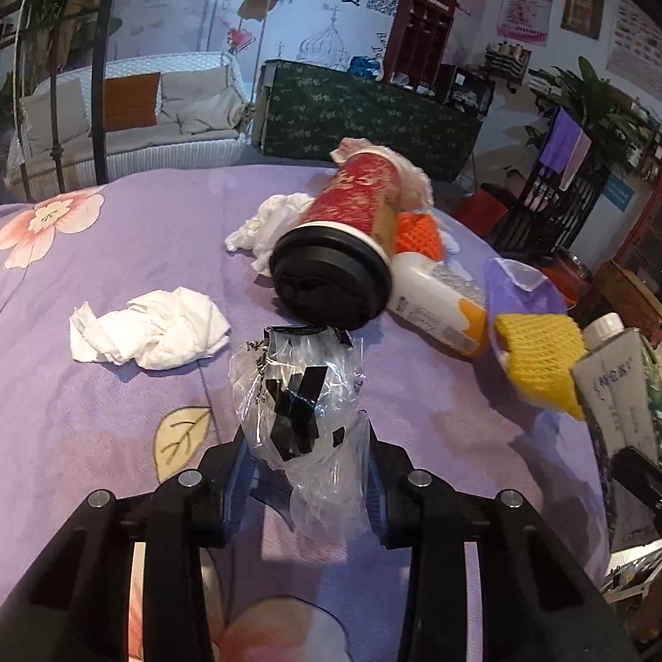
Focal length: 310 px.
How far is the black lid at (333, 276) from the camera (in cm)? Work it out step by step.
Real span: about 8.4 cm
Endpoints: (270, 261), (391, 291)
Span in the image = sqrt((391 - 270)^2 + (291 - 261)^2) = 125 px
Depth = focal length * real span / span in the image = 310 * 8.4 / 125 = 20.8 cm
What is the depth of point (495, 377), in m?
0.239
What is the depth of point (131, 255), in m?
0.250
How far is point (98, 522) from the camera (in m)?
0.052
